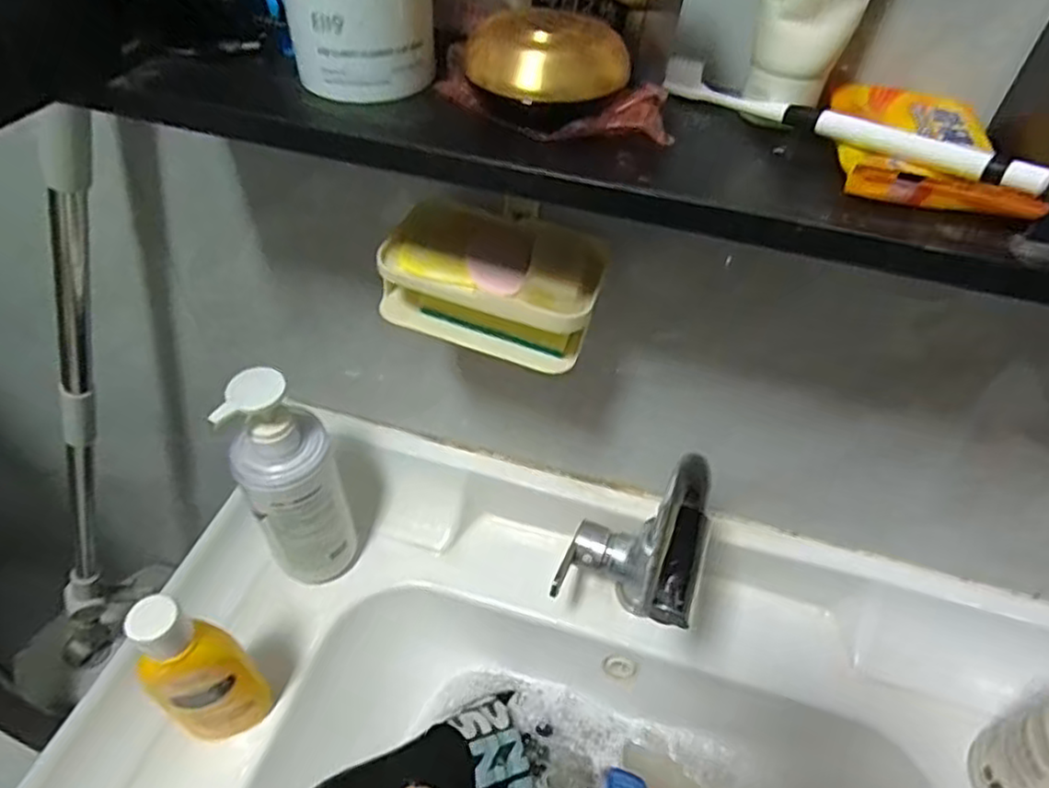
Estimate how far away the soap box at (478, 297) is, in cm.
43.4
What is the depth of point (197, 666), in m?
0.47
